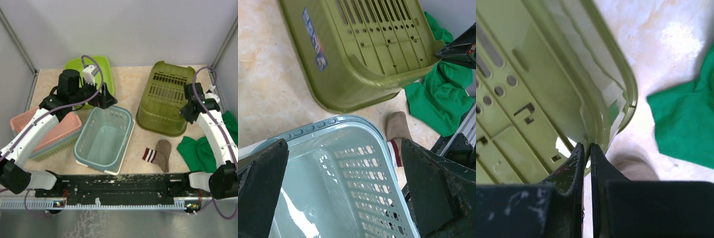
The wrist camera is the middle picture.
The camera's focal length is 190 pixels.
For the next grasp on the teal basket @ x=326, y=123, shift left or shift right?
left

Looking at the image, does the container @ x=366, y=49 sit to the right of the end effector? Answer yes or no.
yes

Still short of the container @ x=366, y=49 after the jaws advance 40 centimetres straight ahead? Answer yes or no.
no

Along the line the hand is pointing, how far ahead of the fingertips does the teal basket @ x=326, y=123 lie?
7.2 centimetres

